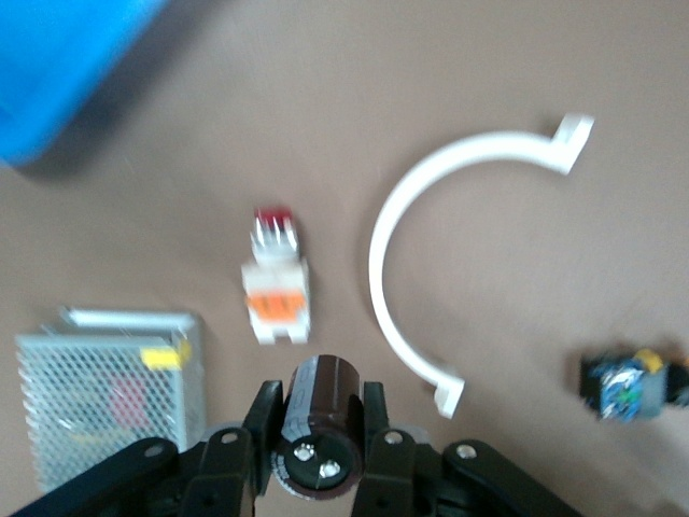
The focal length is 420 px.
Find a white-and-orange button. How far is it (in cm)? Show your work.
Location: (277, 296)
Opposite edges: (241, 277), (308, 274)
Apparent size = √((308 − 241)² + (277 − 274)²) = 67 px
Real size ≈ 4.0 cm
Distance from the camera = focal length × real size ÷ apparent size = 420 × 4.0 ÷ 67 = 25.1 cm
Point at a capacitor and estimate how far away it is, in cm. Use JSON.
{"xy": [320, 425], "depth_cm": 12.5}
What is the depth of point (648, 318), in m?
0.28
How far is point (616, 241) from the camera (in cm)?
26.9
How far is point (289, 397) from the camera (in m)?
0.15
